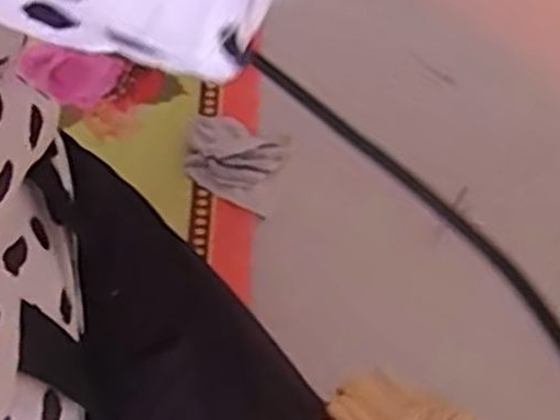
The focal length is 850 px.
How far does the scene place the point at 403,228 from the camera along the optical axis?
3.055 ft

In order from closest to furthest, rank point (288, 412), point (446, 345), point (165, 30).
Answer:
point (165, 30), point (288, 412), point (446, 345)

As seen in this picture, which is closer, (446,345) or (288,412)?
(288,412)

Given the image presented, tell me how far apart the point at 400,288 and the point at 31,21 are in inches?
32.20

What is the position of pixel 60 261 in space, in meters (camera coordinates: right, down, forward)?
(-0.105, 0.025, 0.400)

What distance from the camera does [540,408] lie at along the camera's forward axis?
0.92 meters

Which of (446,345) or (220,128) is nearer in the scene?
(220,128)

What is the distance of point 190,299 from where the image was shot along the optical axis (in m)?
0.49

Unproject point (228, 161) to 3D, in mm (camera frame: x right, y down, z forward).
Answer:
(-51, -48, 829)

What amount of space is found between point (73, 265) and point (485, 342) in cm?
62.9

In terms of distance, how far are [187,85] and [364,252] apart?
27.6 centimetres

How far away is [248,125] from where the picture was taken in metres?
0.86

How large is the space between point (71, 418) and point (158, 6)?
0.866 ft

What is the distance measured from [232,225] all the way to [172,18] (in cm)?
68.4

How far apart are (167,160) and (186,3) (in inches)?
28.48

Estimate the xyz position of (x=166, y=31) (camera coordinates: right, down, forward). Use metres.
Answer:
(-0.021, -0.034, 0.159)

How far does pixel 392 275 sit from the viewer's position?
3.187 ft

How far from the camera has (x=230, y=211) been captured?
0.83 m

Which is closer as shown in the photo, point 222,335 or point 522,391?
point 222,335

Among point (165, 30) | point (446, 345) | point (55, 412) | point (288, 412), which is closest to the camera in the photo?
point (165, 30)

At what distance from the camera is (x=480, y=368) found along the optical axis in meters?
0.95

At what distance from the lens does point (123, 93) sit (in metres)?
0.87

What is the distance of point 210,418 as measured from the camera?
0.45 meters
